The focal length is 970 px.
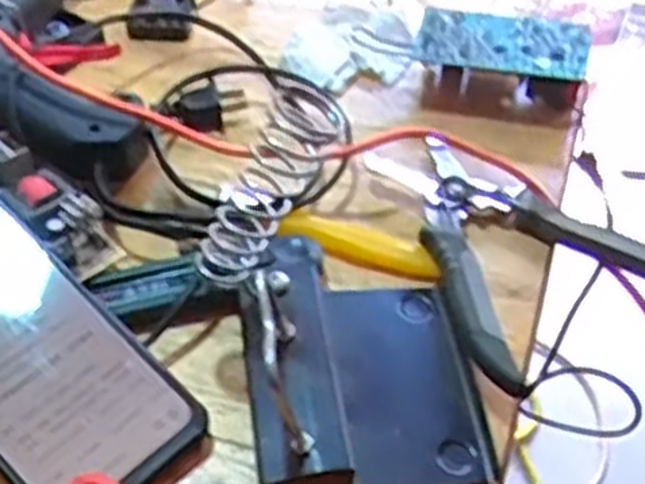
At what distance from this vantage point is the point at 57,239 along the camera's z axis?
0.45m

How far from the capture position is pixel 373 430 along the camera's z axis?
0.41 metres

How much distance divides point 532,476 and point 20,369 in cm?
72.9

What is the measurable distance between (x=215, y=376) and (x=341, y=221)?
11.2 cm

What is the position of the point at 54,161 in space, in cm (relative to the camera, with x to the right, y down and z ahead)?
(-13.8, -4.2, 50.3)

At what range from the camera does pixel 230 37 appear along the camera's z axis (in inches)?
23.38

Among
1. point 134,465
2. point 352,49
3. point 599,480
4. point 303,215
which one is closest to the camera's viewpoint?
point 134,465

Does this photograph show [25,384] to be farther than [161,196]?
No

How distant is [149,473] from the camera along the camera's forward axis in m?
0.39

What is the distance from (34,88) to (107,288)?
0.12 meters

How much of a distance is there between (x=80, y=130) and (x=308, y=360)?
17.7 centimetres

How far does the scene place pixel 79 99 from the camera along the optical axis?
0.50m

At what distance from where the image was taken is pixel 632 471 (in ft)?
3.21

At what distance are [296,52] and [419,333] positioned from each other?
21.8 centimetres

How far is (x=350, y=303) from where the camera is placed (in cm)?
45.9

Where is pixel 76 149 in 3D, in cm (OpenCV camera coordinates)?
(-12.5, -4.7, 49.3)

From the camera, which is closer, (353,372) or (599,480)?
(353,372)

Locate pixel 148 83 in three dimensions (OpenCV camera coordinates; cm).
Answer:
(-10.3, -9.4, 57.6)

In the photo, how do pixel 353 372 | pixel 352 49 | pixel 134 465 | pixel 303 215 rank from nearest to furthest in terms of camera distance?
1. pixel 134 465
2. pixel 353 372
3. pixel 303 215
4. pixel 352 49

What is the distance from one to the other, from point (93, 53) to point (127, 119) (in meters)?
0.08

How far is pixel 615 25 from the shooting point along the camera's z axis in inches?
61.30

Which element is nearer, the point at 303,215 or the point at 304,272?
the point at 304,272

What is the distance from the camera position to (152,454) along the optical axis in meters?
0.39
